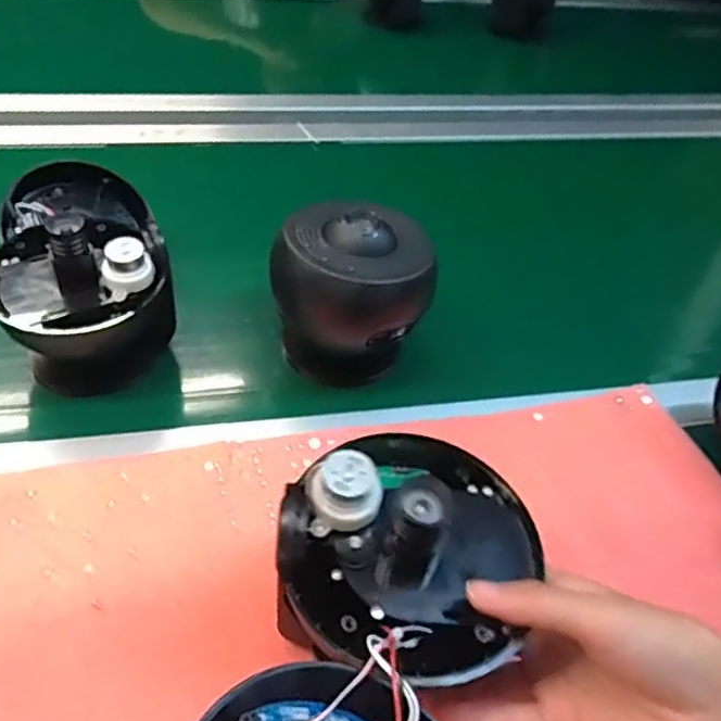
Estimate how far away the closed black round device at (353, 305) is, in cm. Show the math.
Endpoints: (353, 201), (353, 386)
Actual size ≈ 13.2 cm
Size in pixels = 386 - 201 = 185 px
Focal length ≈ 660 px
Distance from the camera = focal length * actual size / size in pixels = 660 * 13.2 / 185 = 47.1 cm
